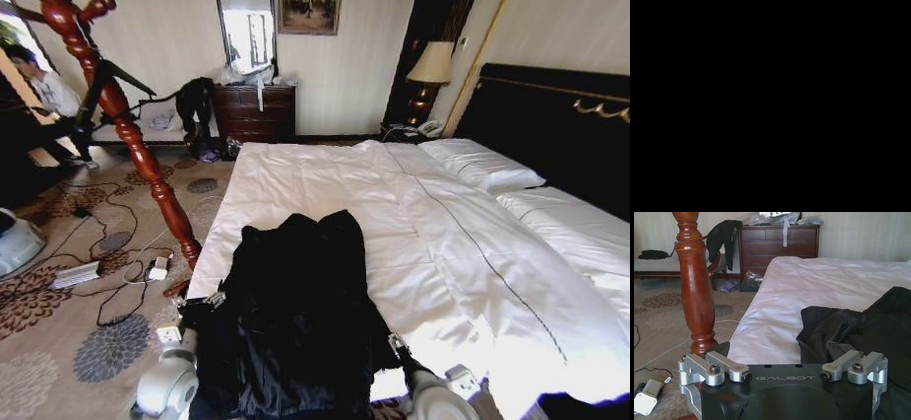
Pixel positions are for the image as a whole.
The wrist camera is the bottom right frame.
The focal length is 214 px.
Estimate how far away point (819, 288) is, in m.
0.887
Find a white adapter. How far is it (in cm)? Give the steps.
Position in the image: (646, 402)
Edge pixels: (639, 391), (656, 402)
Apparent span = √((656 - 639)² + (402 - 391)²) = 20 px
Real span ≈ 9.7 cm
Distance = focal length · real span / apparent span = 214 · 9.7 / 20 = 103.8 cm
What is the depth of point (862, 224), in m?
3.364
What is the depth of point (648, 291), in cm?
306.2
